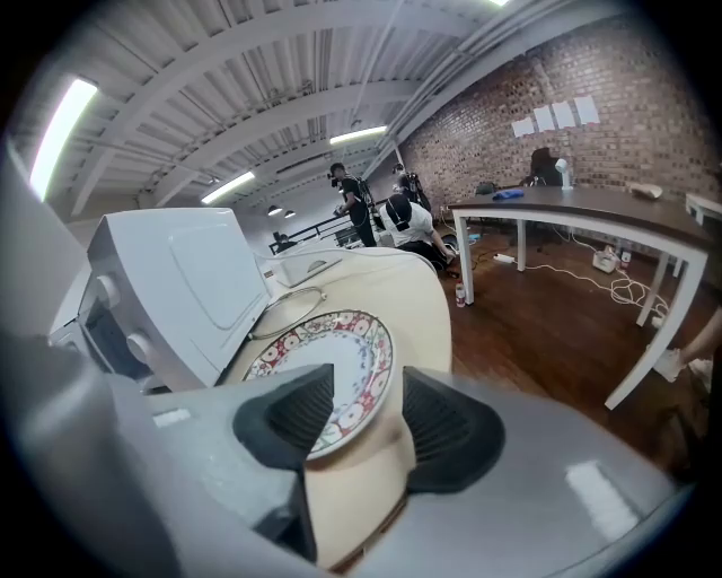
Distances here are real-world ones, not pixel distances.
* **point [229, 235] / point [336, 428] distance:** 38.8cm
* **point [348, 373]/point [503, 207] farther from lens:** point [503, 207]
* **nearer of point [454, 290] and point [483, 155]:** point [454, 290]
